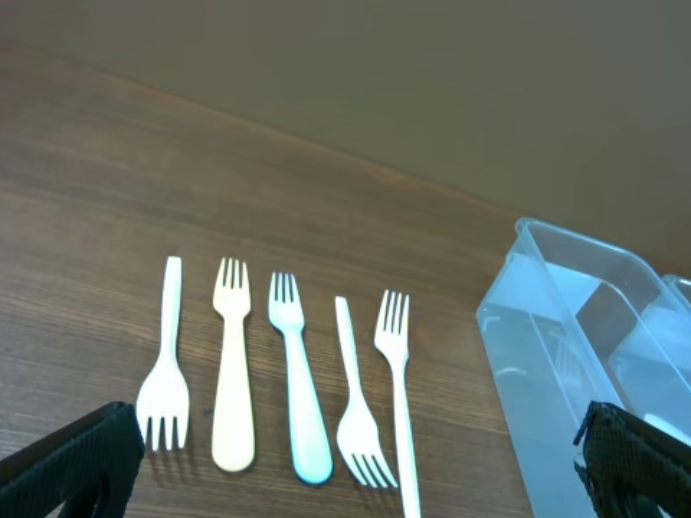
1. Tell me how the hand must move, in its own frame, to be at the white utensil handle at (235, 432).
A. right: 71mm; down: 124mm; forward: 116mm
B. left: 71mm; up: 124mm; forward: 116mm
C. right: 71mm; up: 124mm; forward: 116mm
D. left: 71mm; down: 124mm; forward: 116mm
D
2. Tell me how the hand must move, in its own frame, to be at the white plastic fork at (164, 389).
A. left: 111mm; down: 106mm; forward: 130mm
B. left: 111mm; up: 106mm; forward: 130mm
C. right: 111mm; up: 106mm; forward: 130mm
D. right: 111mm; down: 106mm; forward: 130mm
A
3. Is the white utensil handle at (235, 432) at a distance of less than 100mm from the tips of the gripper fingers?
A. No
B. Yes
A
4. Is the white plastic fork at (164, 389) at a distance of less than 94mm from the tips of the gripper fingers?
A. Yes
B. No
B
